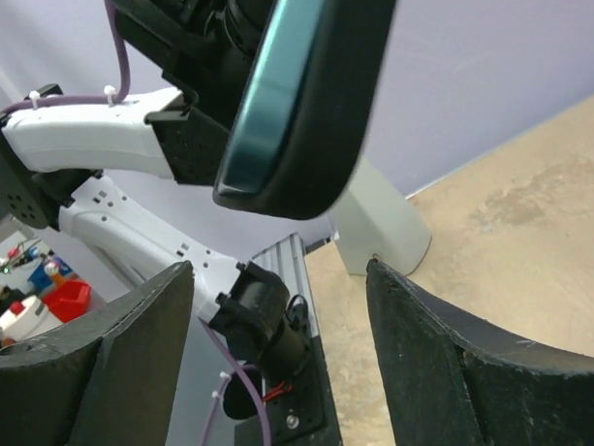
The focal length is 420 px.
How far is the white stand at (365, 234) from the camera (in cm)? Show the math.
Actual size ≈ 11.8 cm
Edge pixels: (342, 257), (404, 197)
Apparent size = √((404 - 342)² + (257 - 197)²) = 86 px
Depth = focal length · actual size / apparent size = 420 · 11.8 / 86 = 57.6 cm
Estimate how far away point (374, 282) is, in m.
0.14
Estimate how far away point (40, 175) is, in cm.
40.6
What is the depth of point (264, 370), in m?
0.50
